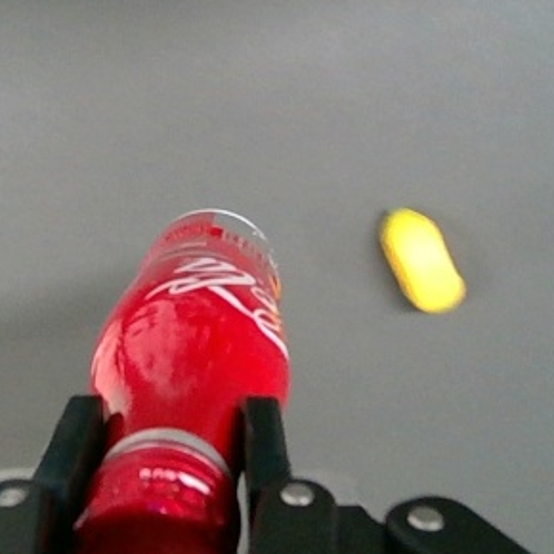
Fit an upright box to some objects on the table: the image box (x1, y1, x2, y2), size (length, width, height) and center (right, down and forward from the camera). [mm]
yellow foam earplug: [380, 208, 466, 313], [80, 45, 55], [110, -15, 596] mm

